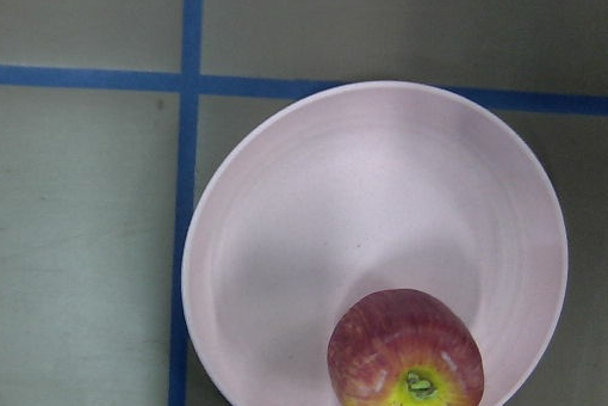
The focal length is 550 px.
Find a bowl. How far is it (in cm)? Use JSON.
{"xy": [376, 186], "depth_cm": 29.7}
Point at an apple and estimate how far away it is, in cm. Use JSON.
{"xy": [404, 363], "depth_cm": 24.7}
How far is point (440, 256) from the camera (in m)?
0.306
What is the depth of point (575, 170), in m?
0.301
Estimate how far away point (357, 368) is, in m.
0.252
